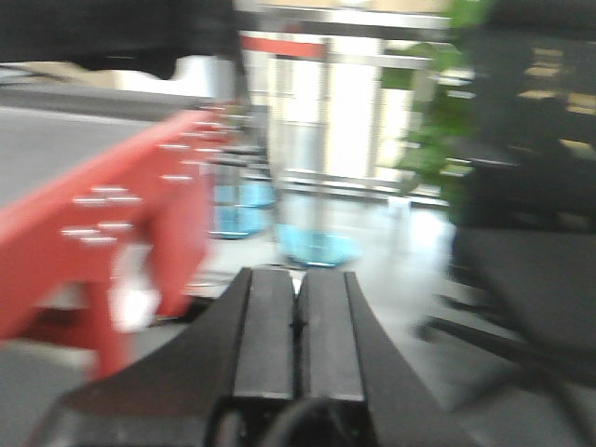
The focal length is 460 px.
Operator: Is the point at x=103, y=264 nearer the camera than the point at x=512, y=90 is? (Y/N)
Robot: Y
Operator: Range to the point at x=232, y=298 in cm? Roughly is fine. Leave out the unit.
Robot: 10
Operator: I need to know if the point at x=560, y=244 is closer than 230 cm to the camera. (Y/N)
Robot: Y
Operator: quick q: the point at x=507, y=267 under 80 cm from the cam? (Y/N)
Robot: N
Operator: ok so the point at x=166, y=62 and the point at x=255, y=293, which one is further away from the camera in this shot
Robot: point at x=166, y=62
